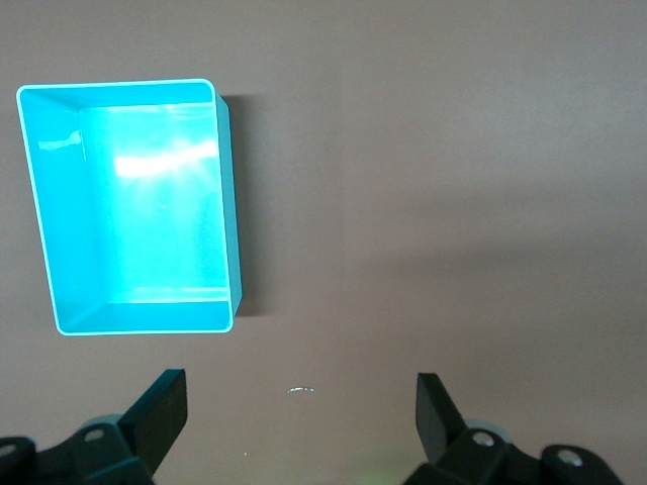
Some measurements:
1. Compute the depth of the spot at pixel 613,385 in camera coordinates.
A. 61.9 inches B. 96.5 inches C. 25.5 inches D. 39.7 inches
C
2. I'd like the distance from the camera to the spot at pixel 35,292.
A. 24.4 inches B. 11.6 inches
A
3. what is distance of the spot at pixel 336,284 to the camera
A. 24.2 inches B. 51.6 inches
A
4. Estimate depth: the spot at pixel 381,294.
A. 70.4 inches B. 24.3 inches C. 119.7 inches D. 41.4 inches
B
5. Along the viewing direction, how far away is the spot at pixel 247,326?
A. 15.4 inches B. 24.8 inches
B
